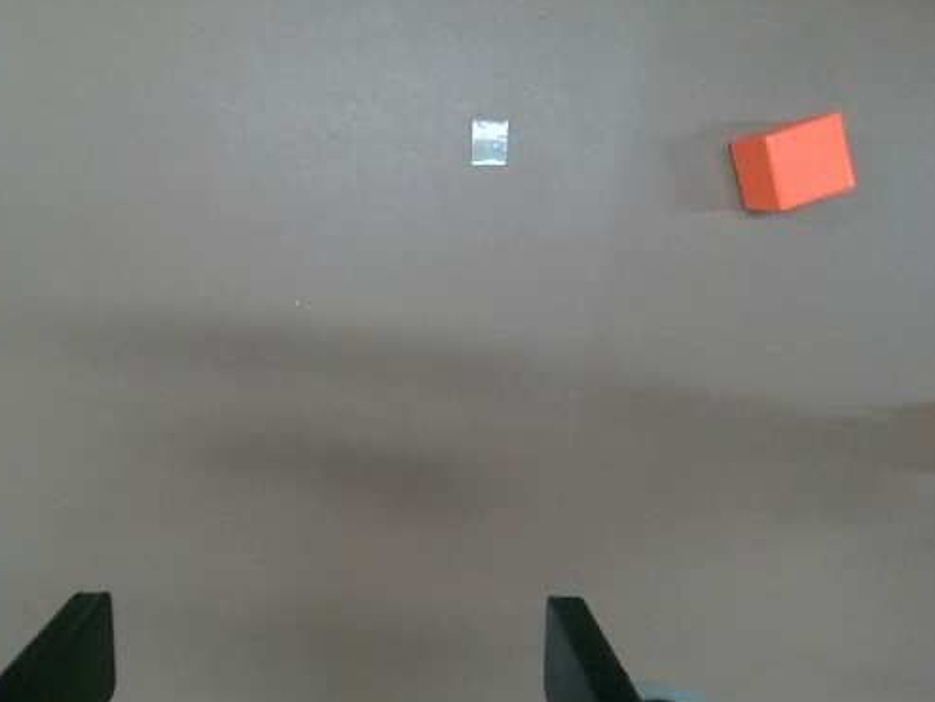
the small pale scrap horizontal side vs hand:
right
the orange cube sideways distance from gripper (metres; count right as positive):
0.27
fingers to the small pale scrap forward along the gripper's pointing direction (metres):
0.35
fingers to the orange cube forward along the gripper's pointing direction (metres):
0.31
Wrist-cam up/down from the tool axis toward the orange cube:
up
